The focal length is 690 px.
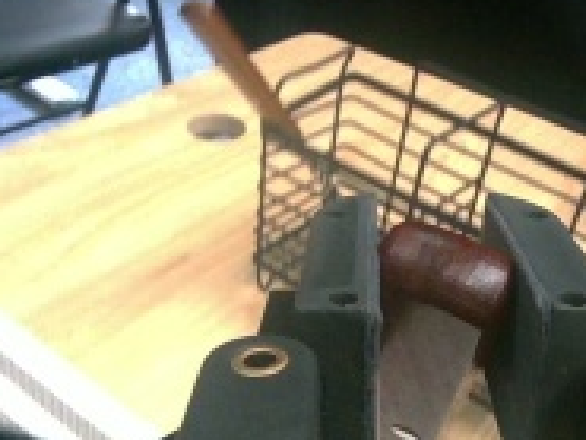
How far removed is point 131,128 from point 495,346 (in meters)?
0.536

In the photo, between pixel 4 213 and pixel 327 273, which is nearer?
pixel 327 273

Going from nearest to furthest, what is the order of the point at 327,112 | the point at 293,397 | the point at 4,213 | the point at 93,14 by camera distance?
1. the point at 293,397
2. the point at 4,213
3. the point at 327,112
4. the point at 93,14

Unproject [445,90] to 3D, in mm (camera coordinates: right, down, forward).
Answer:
(159, -135, 705)

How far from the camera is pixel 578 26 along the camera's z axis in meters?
1.357

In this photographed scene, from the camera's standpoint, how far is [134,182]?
530 millimetres

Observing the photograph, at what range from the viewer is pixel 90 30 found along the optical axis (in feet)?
3.849

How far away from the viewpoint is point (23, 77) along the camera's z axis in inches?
43.51

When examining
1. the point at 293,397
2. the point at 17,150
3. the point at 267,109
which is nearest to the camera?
the point at 293,397

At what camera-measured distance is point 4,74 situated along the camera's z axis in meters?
1.082

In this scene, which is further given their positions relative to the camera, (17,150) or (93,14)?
(93,14)

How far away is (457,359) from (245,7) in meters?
1.640

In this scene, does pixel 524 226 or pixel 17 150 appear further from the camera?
pixel 17 150

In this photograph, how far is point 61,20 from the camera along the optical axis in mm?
1193

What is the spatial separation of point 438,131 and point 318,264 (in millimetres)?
569

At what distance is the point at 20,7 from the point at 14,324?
959 millimetres

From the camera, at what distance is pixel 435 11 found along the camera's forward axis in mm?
1584

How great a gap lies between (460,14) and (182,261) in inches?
50.16

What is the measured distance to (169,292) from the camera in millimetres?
435

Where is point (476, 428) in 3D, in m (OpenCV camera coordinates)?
(0.100, 0.114, 0.363)

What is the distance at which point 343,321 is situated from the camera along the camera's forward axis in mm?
76

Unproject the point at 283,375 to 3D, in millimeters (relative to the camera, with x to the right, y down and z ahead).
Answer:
(-1, 16, 69)

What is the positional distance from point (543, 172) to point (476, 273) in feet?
1.770
